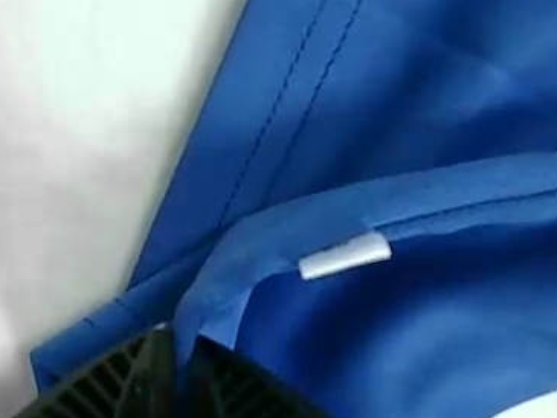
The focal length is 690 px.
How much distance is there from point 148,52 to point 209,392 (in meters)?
0.065

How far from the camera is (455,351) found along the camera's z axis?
144 mm

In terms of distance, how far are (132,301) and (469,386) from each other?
0.072 metres

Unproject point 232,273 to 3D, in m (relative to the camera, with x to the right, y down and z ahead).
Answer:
(-0.008, 0.012, 0.126)

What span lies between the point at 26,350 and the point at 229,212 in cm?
5.6

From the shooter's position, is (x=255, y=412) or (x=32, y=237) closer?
(x=255, y=412)

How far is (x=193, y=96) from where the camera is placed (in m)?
0.137

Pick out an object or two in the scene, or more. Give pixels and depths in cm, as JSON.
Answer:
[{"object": "blue shirt", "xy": [458, 194], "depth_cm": 13.2}]

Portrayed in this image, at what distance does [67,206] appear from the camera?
5.55 inches

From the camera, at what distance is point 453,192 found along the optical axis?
132mm

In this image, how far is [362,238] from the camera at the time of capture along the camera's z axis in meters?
0.128

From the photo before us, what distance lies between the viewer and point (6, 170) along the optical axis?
0.450 feet

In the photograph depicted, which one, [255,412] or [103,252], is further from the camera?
[103,252]

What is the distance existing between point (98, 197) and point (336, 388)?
6.3cm

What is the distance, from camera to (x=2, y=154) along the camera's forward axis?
0.136 meters

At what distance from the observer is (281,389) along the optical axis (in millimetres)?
109

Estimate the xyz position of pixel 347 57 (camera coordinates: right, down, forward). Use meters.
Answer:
(0.013, -0.029, 0.138)
